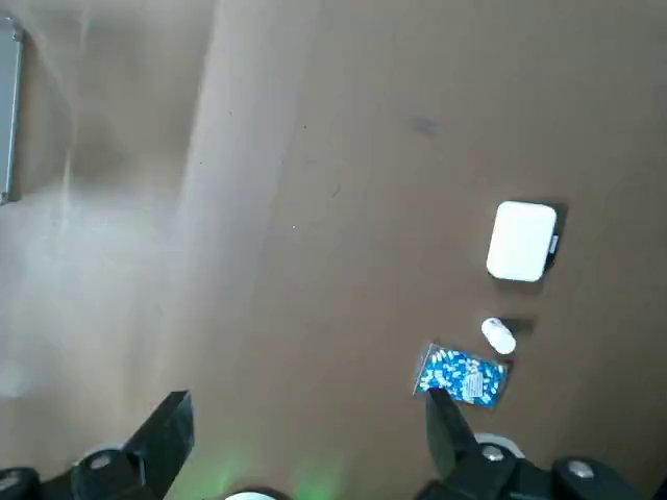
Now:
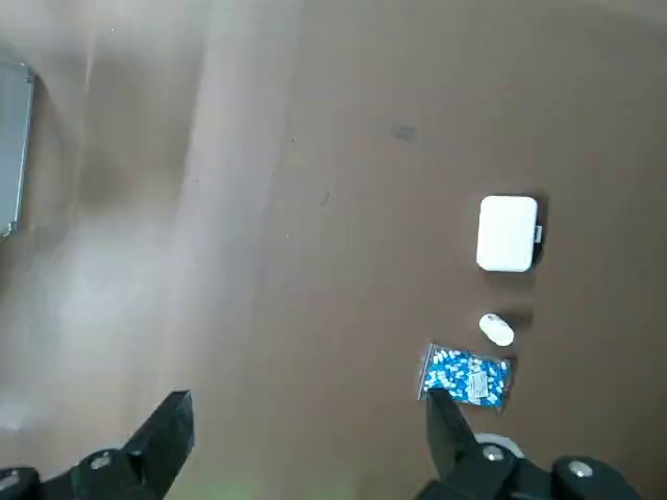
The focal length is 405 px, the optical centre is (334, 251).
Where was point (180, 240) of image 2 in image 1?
[182, 223]
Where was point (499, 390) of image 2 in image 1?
[493, 390]
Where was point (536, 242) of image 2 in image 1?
[550, 252]
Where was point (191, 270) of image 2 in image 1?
[192, 254]
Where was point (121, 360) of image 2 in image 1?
[118, 338]
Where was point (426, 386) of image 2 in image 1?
[422, 383]
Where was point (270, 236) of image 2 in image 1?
[276, 226]
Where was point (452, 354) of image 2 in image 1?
[451, 354]
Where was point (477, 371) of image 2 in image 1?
[474, 372]
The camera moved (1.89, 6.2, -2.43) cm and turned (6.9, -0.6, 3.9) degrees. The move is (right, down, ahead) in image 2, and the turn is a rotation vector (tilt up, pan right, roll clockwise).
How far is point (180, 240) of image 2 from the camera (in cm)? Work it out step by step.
Match in image 1: (182, 223)
Lens distortion: small
Without the rotation = (182, 223) rotated by (-6.9, 0.6, -3.9) degrees = (187, 282)
Shift in y = 282 − 240 = 42 px
Pixels from centre = 282 − 251 = 31 px
Depth = (focal length × move down − pixels from centre × move ahead) / shift = (405 × 6.2 − 31 × (-2.43)) / 42 = (2511 − (-75.33)) / 42 = 2586.33 / 42 = 61.6 cm
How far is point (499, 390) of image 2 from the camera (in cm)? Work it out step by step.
Match in image 1: (493, 390)
Lens distortion: small
Without the rotation = (493, 390) rotated by (-6.9, 0.6, -3.9) degrees = (517, 436)
Shift in y = 436 − 390 = 46 px
Pixels from centre = 436 − 251 = 185 px
Depth = (focal length × move down − pixels from centre × move ahead) / shift = (405 × 6.2 − 185 × (-2.43)) / 46 = (2511 − (-449.55)) / 46 = 2960.55 / 46 = 64.4 cm
